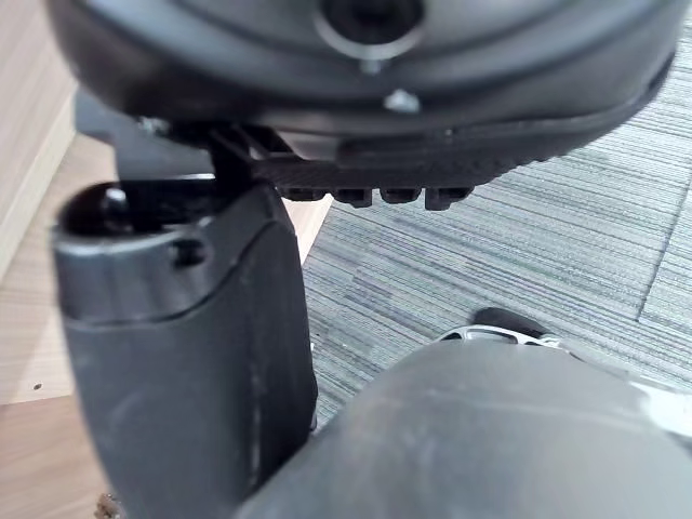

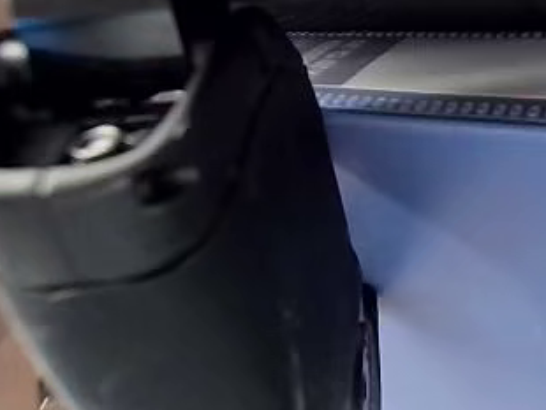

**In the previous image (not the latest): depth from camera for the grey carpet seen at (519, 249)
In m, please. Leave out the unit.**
0.59

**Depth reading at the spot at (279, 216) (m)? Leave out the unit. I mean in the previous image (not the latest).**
0.07

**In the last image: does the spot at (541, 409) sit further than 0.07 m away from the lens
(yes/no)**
Yes

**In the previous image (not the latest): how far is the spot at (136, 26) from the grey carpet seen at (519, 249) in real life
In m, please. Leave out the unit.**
0.64

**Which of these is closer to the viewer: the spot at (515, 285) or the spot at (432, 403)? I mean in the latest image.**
spot at (515, 285)

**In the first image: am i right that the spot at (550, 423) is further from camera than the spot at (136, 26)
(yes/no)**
Yes

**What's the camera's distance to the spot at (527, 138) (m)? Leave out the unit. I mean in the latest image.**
0.06

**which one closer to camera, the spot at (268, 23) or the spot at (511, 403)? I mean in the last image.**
spot at (268, 23)

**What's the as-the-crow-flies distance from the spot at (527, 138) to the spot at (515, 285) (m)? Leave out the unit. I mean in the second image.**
0.03

